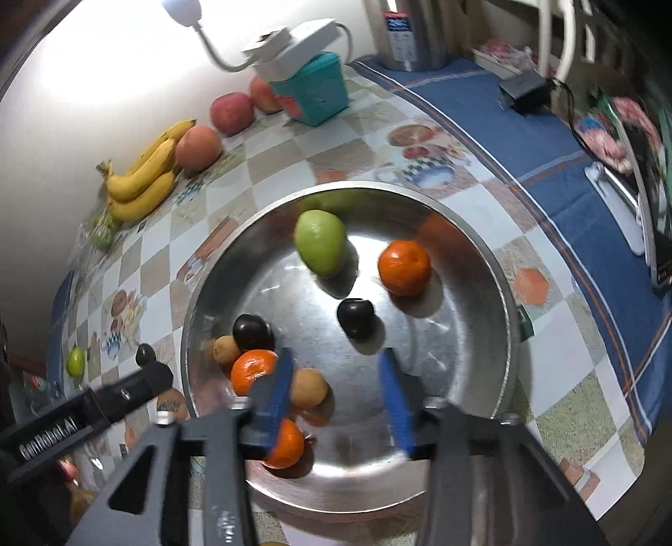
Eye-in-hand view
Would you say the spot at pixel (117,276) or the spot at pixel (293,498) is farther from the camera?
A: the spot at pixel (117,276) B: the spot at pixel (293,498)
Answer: A
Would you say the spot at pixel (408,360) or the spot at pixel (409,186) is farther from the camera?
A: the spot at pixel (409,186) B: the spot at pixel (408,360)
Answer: A
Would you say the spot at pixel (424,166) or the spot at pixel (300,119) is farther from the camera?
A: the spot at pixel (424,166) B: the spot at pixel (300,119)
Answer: B
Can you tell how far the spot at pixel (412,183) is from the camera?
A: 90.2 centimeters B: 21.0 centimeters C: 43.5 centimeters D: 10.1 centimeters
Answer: B
